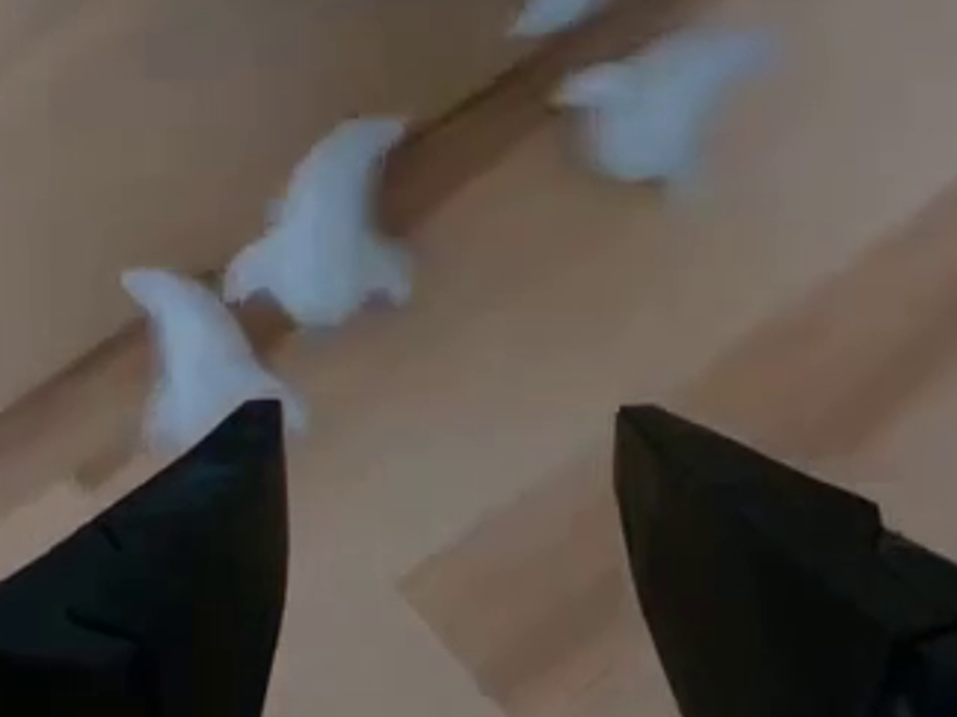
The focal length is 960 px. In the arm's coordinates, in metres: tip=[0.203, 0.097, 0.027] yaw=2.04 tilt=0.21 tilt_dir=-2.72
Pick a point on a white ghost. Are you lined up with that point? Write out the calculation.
White ghost: pixel (318, 262)
Going straight down, the gripper lands at: (452, 379)
Offset right in the picture: about -0.020 m
Offset up in the picture: about 0.019 m
Picture right, in the arm's axes = (cos(yaw), sin(yaw)) = (cos(2.04), sin(2.04)) = (-0.452, 0.892)
Picture up, in the arm's axes = (-sin(yaw), cos(yaw)) = (-0.892, -0.452)
Move = offset right * picture right + offset up * picture up = -0.020 * (-0.452, 0.892) + 0.019 * (-0.892, -0.452) = (-0.008, -0.026) m
New position = tip + move = (0.203, 0.097) + (-0.008, -0.026) = (0.195, 0.071) m
Length of the move = sqrt((-0.008)^2 + (-0.026)^2) = 0.027 m
Lined up (within 0.02 m)? 0.027 >= 0.02, so no
